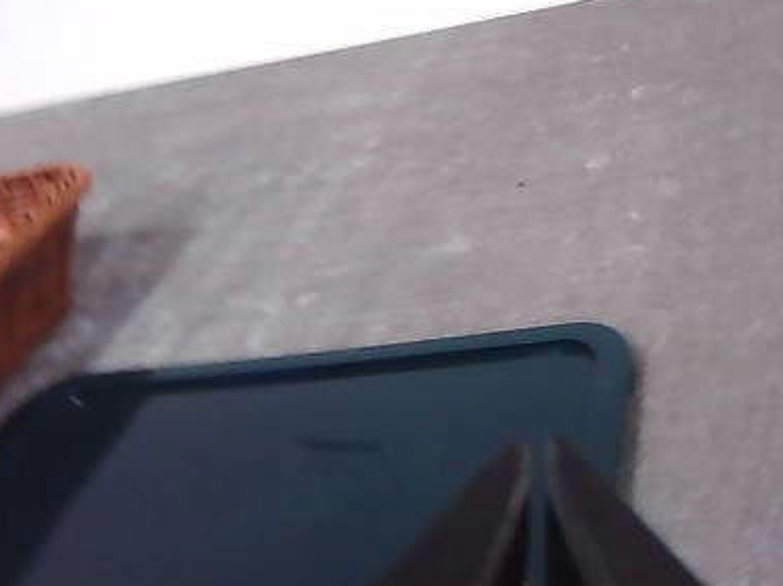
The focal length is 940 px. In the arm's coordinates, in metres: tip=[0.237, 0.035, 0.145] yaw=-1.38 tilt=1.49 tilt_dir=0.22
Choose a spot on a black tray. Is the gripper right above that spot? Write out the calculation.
Black tray: pixel (264, 513)
Where the gripper would land: below the image
Offset right in the image: about -0.128 m
Offset up in the image: about 0.145 m
Image right, in the arm's axes = (cos(yaw), sin(yaw)) = (cos(-1.38), sin(-1.38)) = (0.190, -0.982)
Image up, in the arm's axes = (-sin(yaw), cos(yaw)) = (0.982, 0.190)
Move = offset right * image right + offset up * image up = -0.128 * (0.190, -0.982) + 0.145 * (0.982, 0.190) = (0.118, 0.153) m
Target = tip + move = (0.237, 0.035) + (0.118, 0.153) = (0.355, 0.188) m
Distance to move = sqrt(0.118^2 + 0.153^2) = 0.193 m
Lined up (within 0.02 m)? 0.193 >= 0.02, so no
